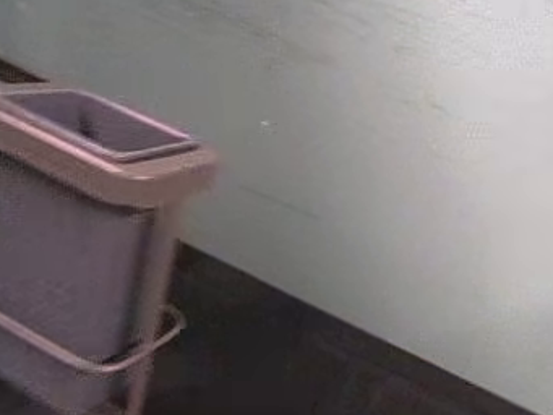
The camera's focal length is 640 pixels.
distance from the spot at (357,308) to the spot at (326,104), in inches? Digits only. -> 10.4
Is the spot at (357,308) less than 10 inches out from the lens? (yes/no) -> No.
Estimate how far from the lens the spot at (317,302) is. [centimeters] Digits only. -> 84.4
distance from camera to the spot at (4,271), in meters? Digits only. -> 0.258
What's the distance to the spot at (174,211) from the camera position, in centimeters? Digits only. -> 24.3
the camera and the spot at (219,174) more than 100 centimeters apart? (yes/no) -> No.
